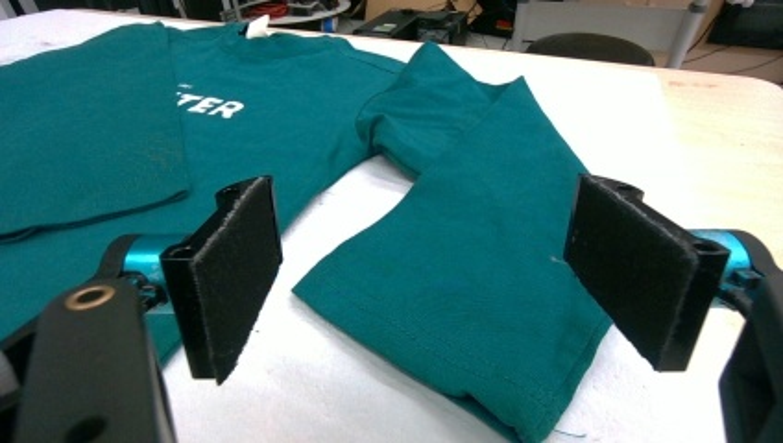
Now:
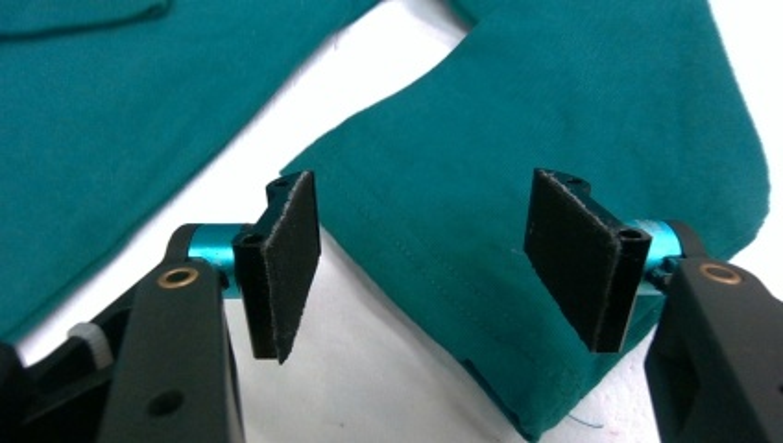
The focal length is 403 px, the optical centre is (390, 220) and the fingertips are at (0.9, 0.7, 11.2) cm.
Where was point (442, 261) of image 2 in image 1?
[430, 332]
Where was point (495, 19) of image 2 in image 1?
[433, 170]
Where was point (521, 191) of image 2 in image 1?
[477, 275]
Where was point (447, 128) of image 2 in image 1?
[414, 243]
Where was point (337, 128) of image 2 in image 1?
[332, 253]
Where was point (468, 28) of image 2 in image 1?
[414, 179]
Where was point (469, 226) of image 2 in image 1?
[445, 304]
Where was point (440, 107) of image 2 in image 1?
[405, 231]
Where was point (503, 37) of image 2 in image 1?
[441, 181]
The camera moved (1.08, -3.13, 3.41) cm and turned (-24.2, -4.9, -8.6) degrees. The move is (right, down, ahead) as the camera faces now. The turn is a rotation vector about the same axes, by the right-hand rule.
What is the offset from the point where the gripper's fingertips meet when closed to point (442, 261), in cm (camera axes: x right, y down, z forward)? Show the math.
Match in image 1: (430, 332)
Lens distortion: small
Without the rotation = (430, 332) rotated by (24.2, 4.9, 8.6) degrees = (460, 167)
Parallax in y = 167 − 261 = -94 px
Pixels from centre = 167 − 220 = -53 px
Depth = (focal length × move down − pixels from centre × move ahead) / parallax = (403 × (-3.13) − (-53) × 3.41) / (-94) = (-1261.39 − (-180.73)) / (-94) = -1080.66 / (-94) = 11.5 cm
Right of the camera = (x − centre x) × depth / focal length = (442 − 390) × 11.5 / 403 = 1.5 cm
Down from the camera = (y − centre y) × depth / focal length = (261 − 220) × 11.5 / 403 = 1.2 cm
Offset = (right, down, depth) − fingertips = (1.5, 1.2, 11.5) − (0.9, 0.7, 11.2) = (0.6, 0.5, 0.3) cm
Between the fingers? yes
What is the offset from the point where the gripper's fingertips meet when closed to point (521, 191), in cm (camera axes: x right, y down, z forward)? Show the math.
Match in image 1: (477, 275)
Lens distortion: small
Without the rotation = (477, 275) rotated by (24.2, 4.9, 8.6) degrees = (521, 117)
Parallax in y = 117 − 191 = -74 px
Pixels from centre = 117 − 220 = -103 px
Depth = (focal length × move down − pixels from centre × move ahead) / parallax = (403 × (-3.13) − (-103) × 3.41) / (-74) = (-1261.39 − (-351.23)) / (-74) = -910.16 / (-74) = 12.3 cm
Right of the camera = (x − centre x) × depth / focal length = (521 − 390) × 12.3 / 403 = 4.0 cm
Down from the camera = (y − centre y) × depth / focal length = (191 − 220) × 12.3 / 403 = -0.9 cm
Offset = (right, down, depth) − fingertips = (4.0, -0.9, 12.3) − (0.9, 0.7, 11.2) = (3.1, -1.6, 1.1) cm
Between the fingers? maybe
